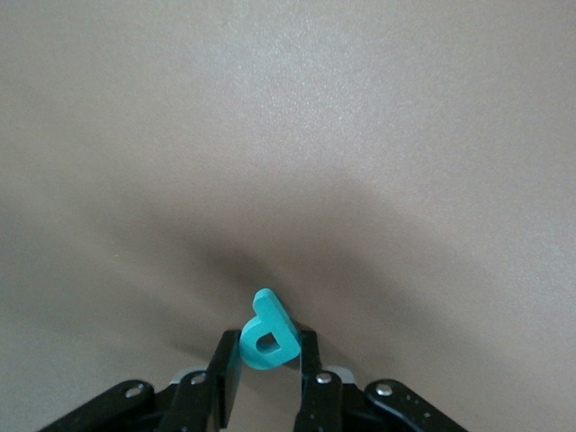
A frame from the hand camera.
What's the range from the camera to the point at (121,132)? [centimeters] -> 14.4 cm
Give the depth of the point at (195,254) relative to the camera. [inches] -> 6.0 in
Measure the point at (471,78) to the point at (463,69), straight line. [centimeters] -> 0.5 cm
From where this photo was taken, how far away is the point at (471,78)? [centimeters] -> 13.6 cm
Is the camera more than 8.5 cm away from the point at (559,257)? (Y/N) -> Y
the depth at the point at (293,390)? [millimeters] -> 162 mm
